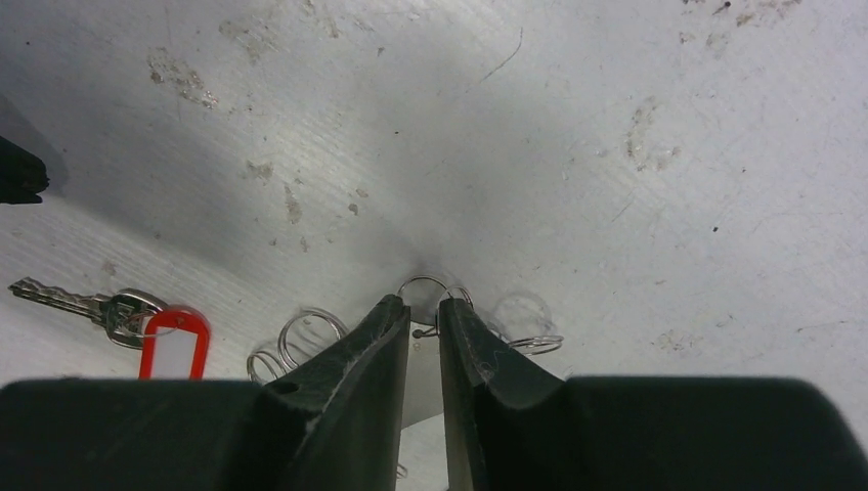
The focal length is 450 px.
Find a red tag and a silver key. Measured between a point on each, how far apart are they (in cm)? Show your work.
Red tag: pixel (176, 329), depth ≈ 16.8 cm
Silver key: pixel (116, 312), depth ≈ 16.3 cm
Difference across the image ≈ 2.1 cm
Depth difference = 16.8 - 16.3 = 0.5 cm
Distance = √(difference across the image² + depth difference²) = √(2.1² + 0.5²) = 2.2 cm
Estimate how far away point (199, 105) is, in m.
0.137
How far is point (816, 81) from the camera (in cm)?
14.5
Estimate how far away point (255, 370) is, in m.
0.180
